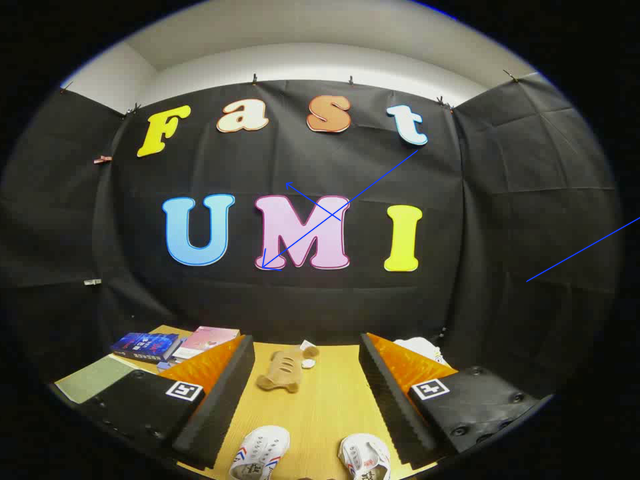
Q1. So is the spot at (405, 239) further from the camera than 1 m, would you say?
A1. no

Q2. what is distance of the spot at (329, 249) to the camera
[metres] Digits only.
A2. 0.817

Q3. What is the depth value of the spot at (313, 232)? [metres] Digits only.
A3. 0.811

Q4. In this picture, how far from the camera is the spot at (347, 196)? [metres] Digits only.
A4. 0.822

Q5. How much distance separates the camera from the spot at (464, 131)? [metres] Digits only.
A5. 0.805

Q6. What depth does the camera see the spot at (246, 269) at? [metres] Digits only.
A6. 0.794

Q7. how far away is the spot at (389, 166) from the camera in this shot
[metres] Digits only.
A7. 0.836

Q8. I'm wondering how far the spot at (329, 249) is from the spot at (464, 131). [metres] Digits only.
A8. 0.997

